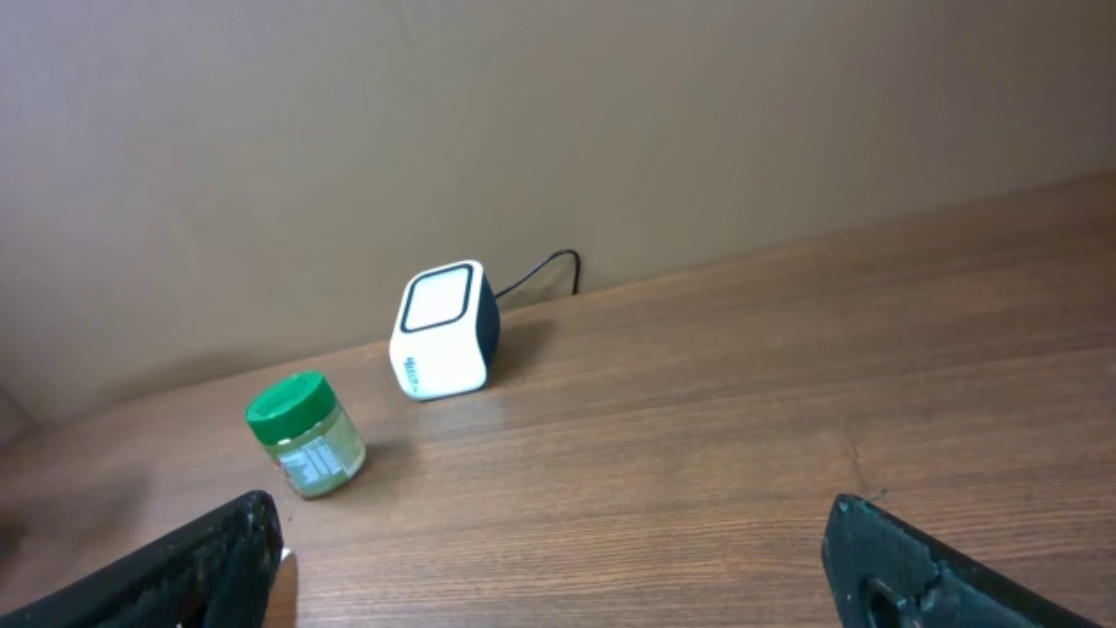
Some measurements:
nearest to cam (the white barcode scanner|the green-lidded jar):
green-lidded jar
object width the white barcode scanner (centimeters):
11
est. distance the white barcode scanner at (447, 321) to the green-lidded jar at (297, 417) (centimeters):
15
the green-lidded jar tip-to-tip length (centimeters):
10
